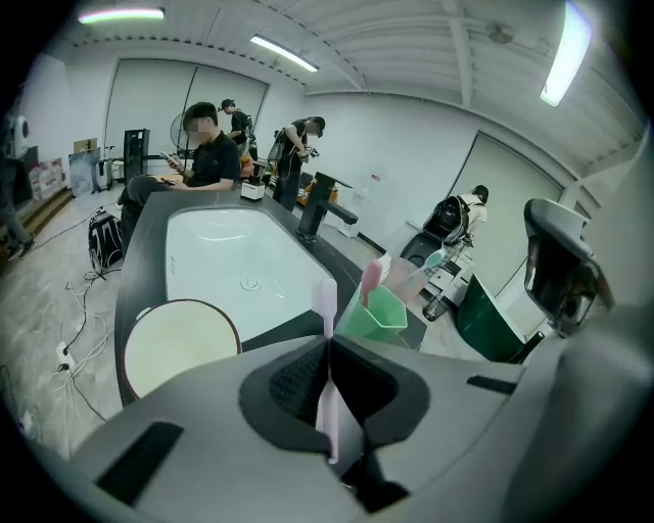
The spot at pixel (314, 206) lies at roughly 38.8 cm from the camera.
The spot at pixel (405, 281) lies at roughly 25.9 cm from the camera.
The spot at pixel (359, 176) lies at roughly 268.6 cm from the camera.
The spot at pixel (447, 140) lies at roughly 163.6 cm from the camera.
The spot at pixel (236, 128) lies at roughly 188.6 cm from the camera.
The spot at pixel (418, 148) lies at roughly 193.8 cm from the camera.
